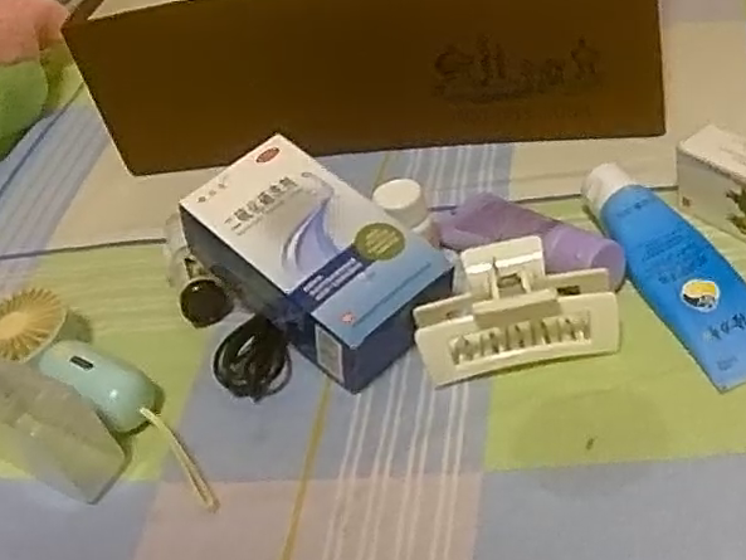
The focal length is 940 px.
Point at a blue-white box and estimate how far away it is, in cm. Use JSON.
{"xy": [288, 238], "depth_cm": 41.6}
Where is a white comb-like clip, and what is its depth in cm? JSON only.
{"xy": [512, 317], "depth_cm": 39.2}
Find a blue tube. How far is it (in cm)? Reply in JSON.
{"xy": [679, 272], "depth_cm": 42.2}
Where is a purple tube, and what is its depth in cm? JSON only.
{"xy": [469, 220], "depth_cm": 47.7}
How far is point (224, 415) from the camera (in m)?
0.432
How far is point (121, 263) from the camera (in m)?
0.526
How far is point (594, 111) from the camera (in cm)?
49.7
